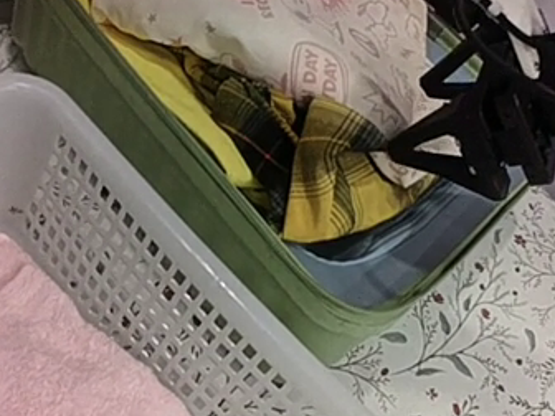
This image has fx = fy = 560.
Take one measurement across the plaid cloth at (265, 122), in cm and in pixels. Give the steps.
Actual size ≈ 17.0 cm
Edges: (194, 55), (374, 225)
Size in the image = √((374 - 194)² + (225 - 55)²) = 248 px
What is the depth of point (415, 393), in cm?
40.3
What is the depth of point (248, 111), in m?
0.340
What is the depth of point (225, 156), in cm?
31.9
